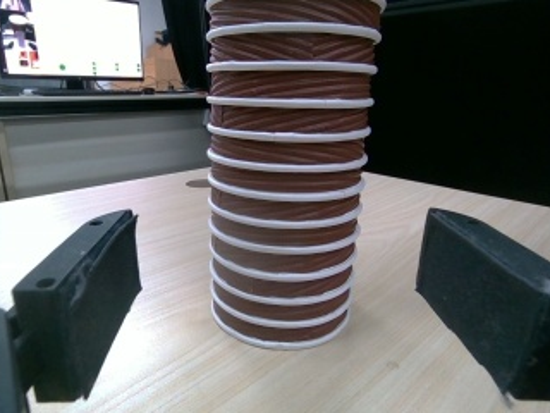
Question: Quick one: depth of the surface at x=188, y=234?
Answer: Approx. 35.2 cm.

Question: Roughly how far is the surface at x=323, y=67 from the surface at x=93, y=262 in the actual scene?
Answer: Approx. 12.7 cm.

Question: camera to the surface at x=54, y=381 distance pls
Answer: Approx. 6.5 cm.

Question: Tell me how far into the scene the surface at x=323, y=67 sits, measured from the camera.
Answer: Approx. 16.1 cm.

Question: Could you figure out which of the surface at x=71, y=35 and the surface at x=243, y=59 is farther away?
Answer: The surface at x=71, y=35.

